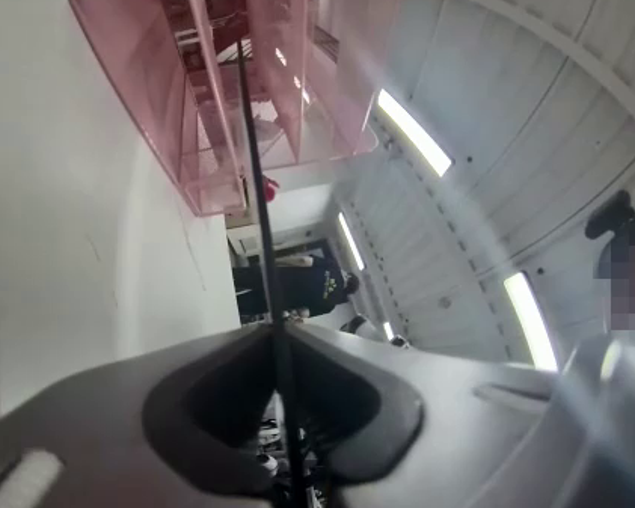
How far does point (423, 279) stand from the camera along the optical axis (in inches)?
125.58

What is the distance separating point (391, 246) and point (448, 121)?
2.151 metres

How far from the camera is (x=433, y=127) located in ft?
7.145

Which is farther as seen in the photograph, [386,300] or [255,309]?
[386,300]

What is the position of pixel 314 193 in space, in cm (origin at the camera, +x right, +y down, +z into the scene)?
(-3.6, -114.5, 425.8)

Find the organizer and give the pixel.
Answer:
(231,59)

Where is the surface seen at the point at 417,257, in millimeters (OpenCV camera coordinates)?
(1391, 64, 3197)

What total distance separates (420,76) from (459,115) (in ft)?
2.209

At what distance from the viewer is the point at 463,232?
2.300 metres

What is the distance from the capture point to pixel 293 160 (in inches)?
10.85

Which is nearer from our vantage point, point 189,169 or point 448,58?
point 189,169

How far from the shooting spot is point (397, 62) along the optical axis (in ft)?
7.143

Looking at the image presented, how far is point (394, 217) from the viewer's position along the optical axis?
345.6cm

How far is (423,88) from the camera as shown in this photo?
6.731 feet

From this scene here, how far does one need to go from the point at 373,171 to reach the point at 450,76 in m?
1.981

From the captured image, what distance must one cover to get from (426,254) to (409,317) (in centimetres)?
125.5

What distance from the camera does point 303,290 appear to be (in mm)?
1762

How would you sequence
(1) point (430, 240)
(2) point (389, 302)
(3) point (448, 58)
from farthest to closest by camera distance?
(2) point (389, 302)
(1) point (430, 240)
(3) point (448, 58)
